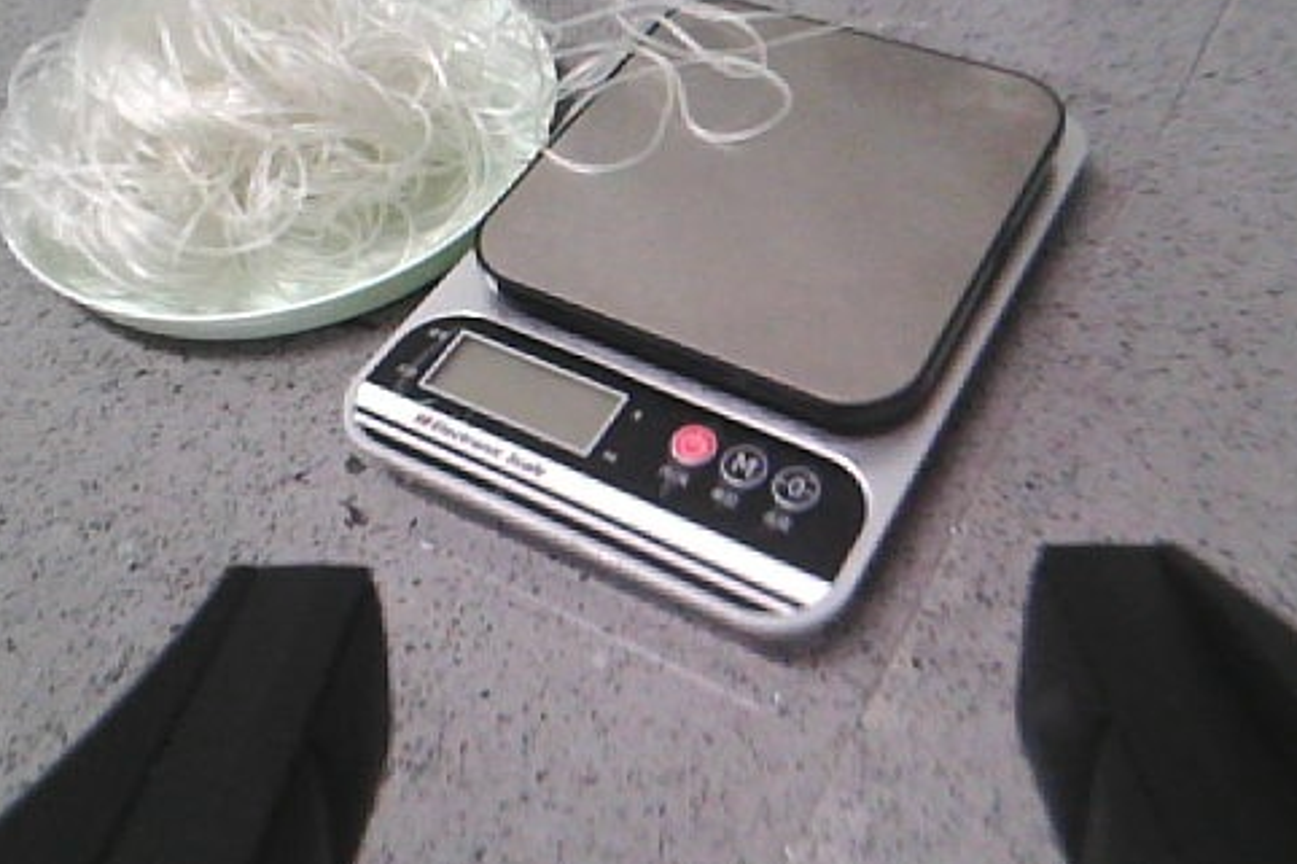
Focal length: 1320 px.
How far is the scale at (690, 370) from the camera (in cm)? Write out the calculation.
True size ≈ 14.1 cm
Opposite edges: (523, 175), (954, 402)
Apparent size = √((954 − 523)² + (402 − 175)²) = 487 px
Distance = focal length × true size / apparent size = 1320 × 14.1 / 487 = 38.2 cm
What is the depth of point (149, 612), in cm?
34.5
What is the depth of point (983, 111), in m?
0.397
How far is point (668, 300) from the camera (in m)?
0.357
